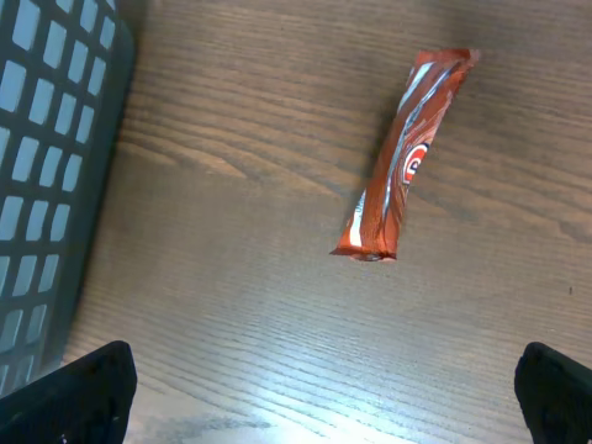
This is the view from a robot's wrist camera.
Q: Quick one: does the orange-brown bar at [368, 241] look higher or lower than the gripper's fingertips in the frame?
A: Higher
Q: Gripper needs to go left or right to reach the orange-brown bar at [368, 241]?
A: Right
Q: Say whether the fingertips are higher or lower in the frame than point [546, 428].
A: Higher
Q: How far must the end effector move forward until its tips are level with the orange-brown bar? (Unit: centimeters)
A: About 16.5 centimeters
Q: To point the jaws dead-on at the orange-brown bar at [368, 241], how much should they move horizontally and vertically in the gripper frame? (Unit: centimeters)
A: Right 3.0 centimeters, down 5.6 centimeters
